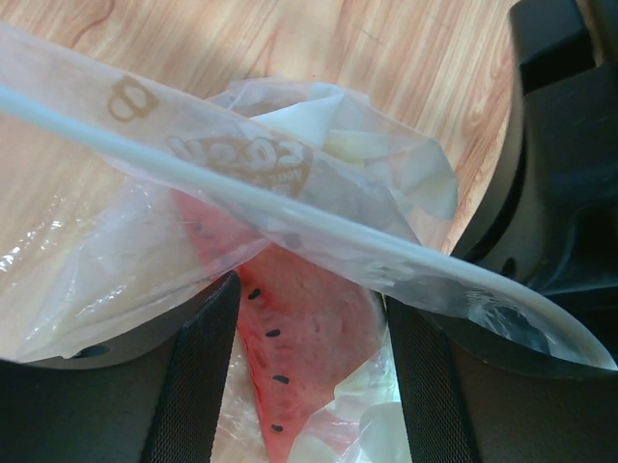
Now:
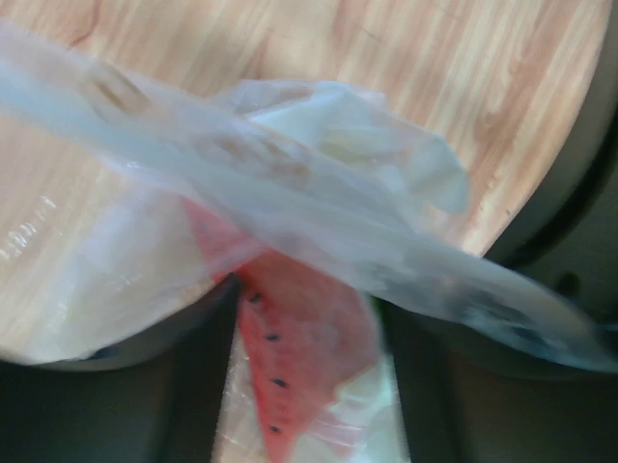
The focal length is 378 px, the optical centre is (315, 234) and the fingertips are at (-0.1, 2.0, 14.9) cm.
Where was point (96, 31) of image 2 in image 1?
[113, 15]
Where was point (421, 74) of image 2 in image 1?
[414, 75]
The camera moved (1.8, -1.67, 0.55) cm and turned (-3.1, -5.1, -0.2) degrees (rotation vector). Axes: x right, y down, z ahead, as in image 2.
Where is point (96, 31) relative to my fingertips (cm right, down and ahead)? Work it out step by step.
Same point in image 1: (113, 15)
Lens distortion: small
With the camera's turn undone = (113, 15) rotated by (3.1, 5.1, 0.2) degrees = (149, -4)
Shift in x = 149 − 96 = 53 px
Pixels from centre = 149 − 315 = -166 px
Depth = (focal length × move right − pixels from centre × move ahead) / shift = (378 × 1.8 − (-166) × 0.55) / 53 = (680.4 − (-91.3)) / 53 = 771.7 / 53 = 14.6 cm
Right of the camera ≈ -8.6 cm
Down from the camera ≈ -8.0 cm
Offset = (right, down, depth) − fingertips = (-8.6, -8.0, 14.6) − (-0.1, 2.0, 14.9) = (-8.5, -10.0, -0.3) cm
If I closed now, would that point be between the fingertips? no
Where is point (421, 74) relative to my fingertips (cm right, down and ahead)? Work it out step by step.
Same point in image 1: (414, 75)
Lens distortion: small
With the camera's turn undone = (414, 75) rotated by (3.1, 5.1, 0.2) degrees = (455, 46)
Shift in x = 455 − 421 = 34 px
Pixels from centre = 455 − 315 = 140 px
Depth = (focal length × move right − pixels from centre × move ahead) / shift = (378 × 1.8 − 140 × 0.55) / 34 = (680.4 − 77) / 34 = 603.4 / 34 = 17.7 cm
Right of the camera = (x − centre x) × depth / focal length = (421 − 315) × 17.7 / 378 = 5.0 cm
Down from the camera = (y − centre y) × depth / focal length = (74 − 234) × 17.7 / 378 = -7.5 cm
Offset = (right, down, depth) − fingertips = (5.0, -7.5, 17.7) − (-0.1, 2.0, 14.9) = (5.1, -9.5, 2.8) cm
If I closed now, would that point be between the fingertips? no
